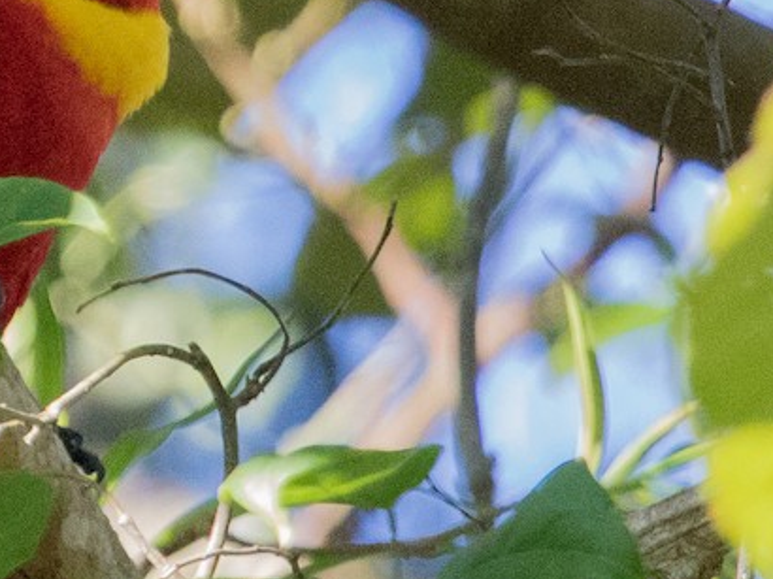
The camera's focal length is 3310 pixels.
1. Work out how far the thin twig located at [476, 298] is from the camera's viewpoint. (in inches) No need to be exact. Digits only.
34
